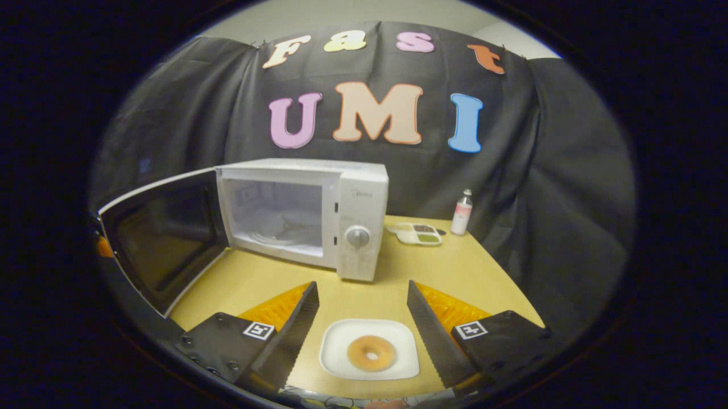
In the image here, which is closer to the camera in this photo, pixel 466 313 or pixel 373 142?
pixel 466 313

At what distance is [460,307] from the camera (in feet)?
0.301

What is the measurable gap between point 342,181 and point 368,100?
59.6cm

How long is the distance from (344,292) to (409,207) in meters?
0.566

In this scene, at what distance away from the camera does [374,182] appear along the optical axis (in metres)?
0.299

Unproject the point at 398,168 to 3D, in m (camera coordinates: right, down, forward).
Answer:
(0.144, -0.195, 0.758)

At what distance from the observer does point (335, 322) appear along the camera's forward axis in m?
0.260

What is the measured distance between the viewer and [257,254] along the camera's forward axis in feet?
1.438

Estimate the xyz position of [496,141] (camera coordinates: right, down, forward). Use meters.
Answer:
(0.622, -0.360, 0.640)

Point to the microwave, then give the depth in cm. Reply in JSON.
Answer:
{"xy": [307, 216], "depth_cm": 60.7}

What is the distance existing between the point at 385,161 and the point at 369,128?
176 mm

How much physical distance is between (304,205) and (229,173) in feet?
1.002

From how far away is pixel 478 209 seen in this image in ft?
2.561

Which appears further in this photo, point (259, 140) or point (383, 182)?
point (259, 140)

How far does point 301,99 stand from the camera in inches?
26.28

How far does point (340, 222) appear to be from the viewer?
1.085ft

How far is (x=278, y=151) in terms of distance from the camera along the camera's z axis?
760 mm

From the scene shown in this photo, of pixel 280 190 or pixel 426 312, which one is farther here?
pixel 280 190
